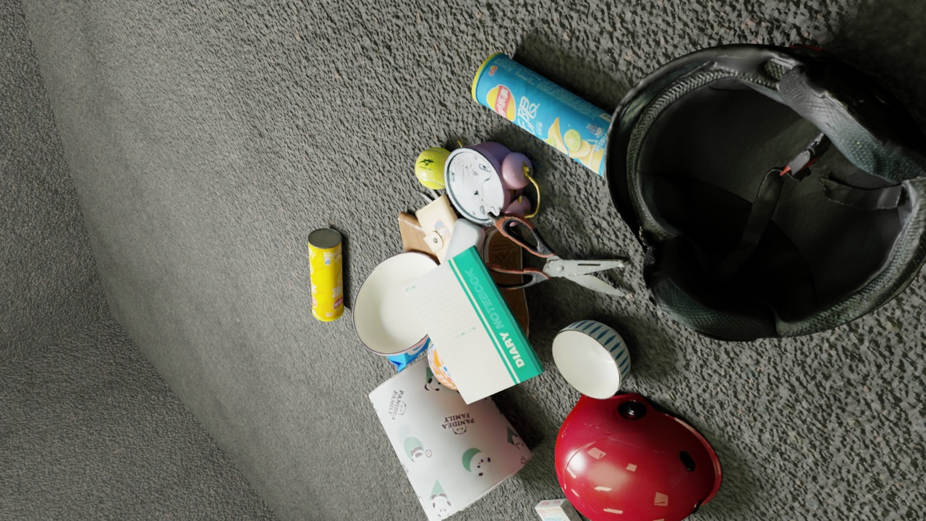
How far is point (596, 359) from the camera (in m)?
0.926
